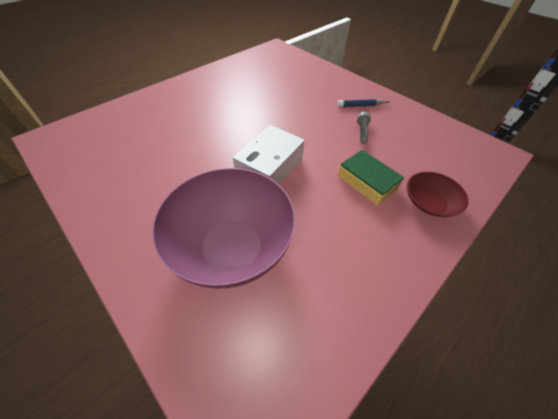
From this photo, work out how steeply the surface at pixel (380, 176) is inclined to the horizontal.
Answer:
0°
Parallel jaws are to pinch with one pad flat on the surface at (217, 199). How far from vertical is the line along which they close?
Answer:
51°
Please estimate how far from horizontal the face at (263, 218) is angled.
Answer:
44°
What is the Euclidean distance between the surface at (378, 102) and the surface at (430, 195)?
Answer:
11.5 in
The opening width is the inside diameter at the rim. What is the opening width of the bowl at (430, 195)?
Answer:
3.7 in
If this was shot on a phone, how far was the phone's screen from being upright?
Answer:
53°
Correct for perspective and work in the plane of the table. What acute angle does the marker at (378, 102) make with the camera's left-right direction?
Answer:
5°
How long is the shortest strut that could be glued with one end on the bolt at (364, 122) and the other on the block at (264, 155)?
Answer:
5.1 in
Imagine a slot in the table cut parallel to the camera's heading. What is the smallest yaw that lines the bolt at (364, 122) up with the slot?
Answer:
9°
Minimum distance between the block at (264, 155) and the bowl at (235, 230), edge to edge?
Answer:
1.2 in
